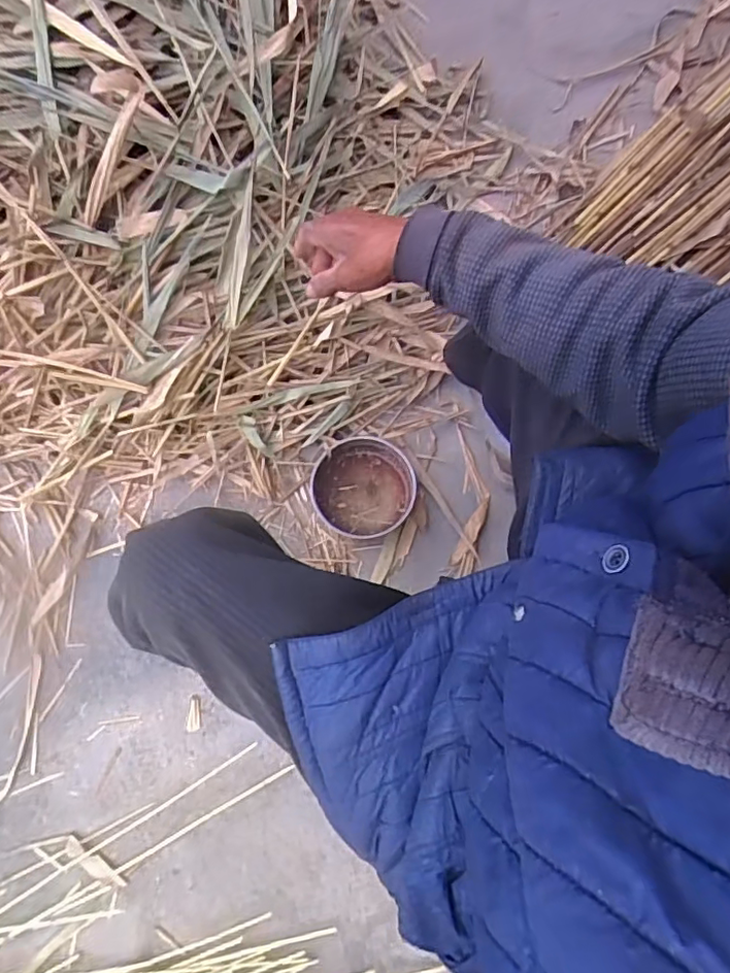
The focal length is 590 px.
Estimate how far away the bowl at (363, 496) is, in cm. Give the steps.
Endpoints: (309, 489), (417, 489)
Physical size ≈ 17.4 cm
Apparent size = 417 − 309 = 108 px
Distance = focal length × physical size / apparent size = 590 × 17.4 / 108 = 95.1 cm
